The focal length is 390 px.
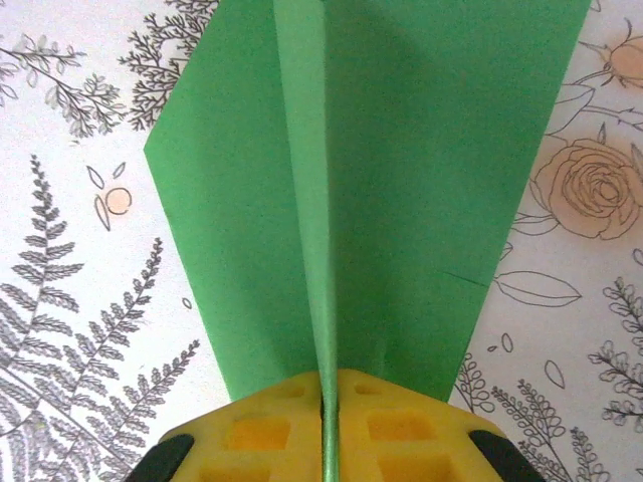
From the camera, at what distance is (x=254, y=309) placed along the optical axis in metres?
0.097

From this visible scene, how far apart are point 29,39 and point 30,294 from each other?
0.243 feet

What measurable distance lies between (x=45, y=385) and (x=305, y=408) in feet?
0.236

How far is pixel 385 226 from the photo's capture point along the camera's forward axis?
9.7 centimetres

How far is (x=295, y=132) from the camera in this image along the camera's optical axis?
0.103 m

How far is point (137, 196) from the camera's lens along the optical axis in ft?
0.343

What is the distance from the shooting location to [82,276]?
10.2cm

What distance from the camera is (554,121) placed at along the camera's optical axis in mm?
104

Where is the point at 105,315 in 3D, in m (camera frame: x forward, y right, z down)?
(0.100, -0.056, 0.019)

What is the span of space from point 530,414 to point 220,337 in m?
0.077

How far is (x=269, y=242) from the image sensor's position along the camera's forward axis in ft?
0.327

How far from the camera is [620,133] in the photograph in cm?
10.3

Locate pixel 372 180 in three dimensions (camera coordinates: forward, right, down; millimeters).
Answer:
(98, 12, -15)

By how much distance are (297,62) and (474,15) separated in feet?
0.161
